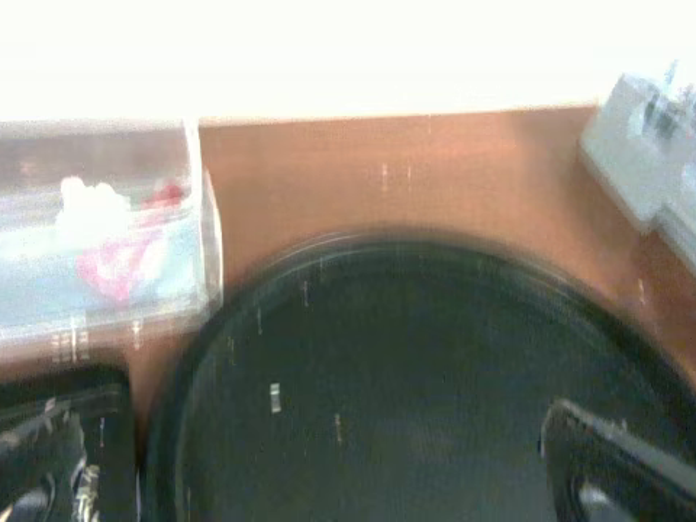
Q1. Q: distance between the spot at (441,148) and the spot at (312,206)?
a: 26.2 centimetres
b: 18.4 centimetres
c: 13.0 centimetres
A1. b

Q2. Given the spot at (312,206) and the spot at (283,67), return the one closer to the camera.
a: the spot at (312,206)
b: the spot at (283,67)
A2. a

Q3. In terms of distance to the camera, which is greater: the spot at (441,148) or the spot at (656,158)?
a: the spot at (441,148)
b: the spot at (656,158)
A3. a

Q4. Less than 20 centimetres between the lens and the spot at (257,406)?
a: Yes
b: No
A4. b

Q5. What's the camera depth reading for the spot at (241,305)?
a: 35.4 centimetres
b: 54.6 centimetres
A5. a

